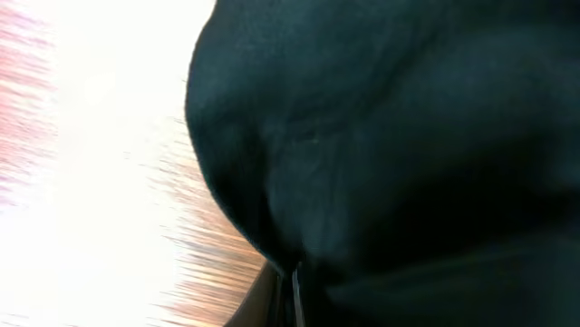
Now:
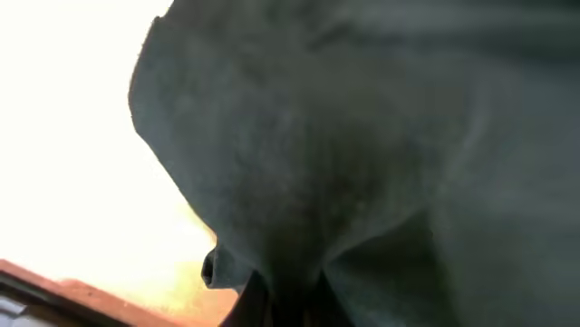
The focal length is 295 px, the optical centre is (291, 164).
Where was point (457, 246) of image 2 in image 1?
out of view
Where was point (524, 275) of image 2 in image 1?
out of view
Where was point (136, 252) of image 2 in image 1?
out of view
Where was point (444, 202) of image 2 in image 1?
out of view
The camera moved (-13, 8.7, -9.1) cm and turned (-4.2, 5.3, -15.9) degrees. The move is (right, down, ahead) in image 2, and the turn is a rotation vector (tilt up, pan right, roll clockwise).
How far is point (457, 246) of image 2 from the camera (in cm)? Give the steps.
Match in image 1: out of view, so can't triangulate
Estimated depth ≈ 21.3 cm
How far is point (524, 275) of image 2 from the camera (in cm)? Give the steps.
Match in image 1: out of view, so can't triangulate
Estimated depth ≈ 21.4 cm
